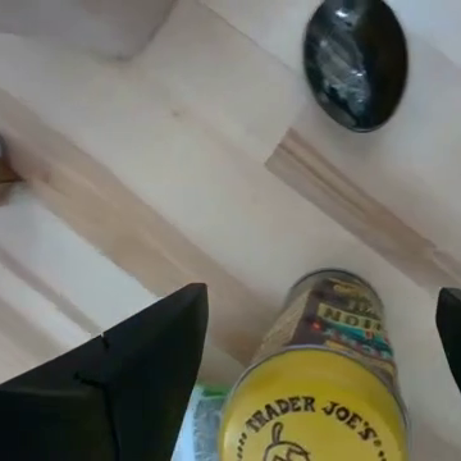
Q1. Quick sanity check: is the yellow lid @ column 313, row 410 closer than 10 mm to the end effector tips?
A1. Nope.

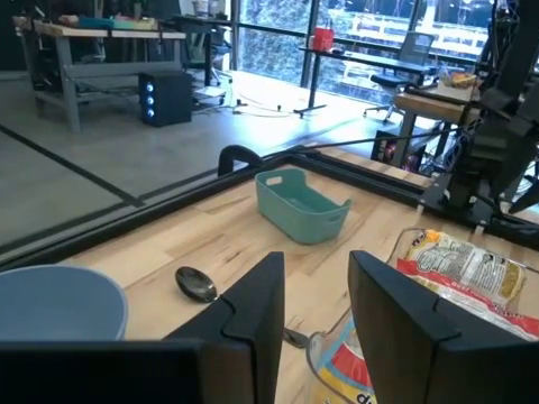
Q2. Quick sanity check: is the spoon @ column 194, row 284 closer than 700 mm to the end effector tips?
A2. Yep.

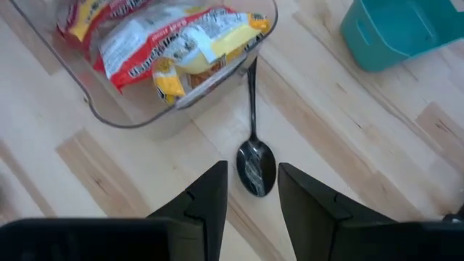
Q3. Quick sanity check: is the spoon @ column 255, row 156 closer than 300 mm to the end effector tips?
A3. Yep.

